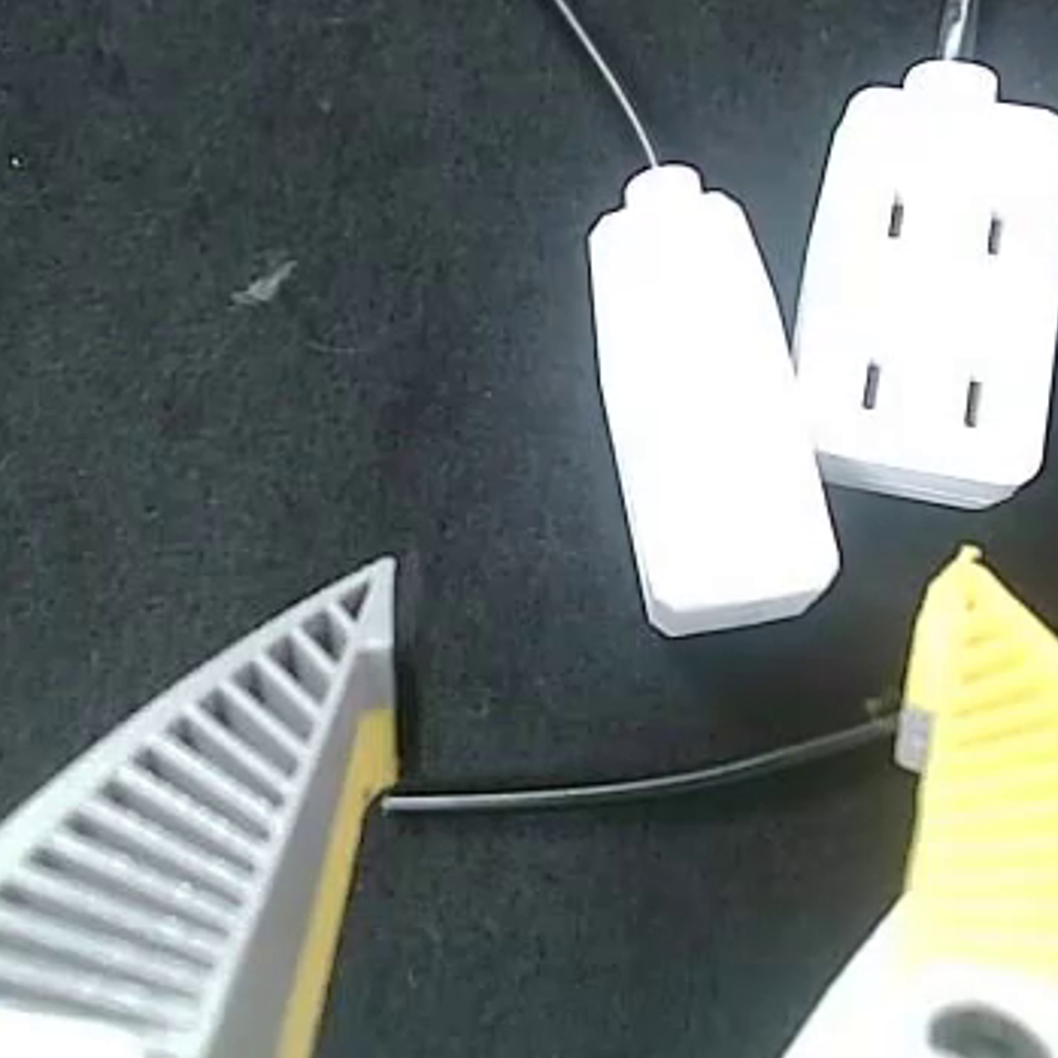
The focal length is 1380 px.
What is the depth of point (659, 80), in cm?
18.8
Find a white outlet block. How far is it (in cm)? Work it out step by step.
Position in the image: (935, 262)
Endpoints: (907, 494), (959, 64)
Size in pixels = sqrt((959 - 907)^2 + (494 - 64)^2) = 433 px
Actual size: about 5.5 cm
Distance from the camera = focal length * actual size / size in pixels = 1380 * 5.5 / 433 = 17.5 cm
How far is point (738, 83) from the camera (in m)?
0.187
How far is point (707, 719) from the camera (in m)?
0.168
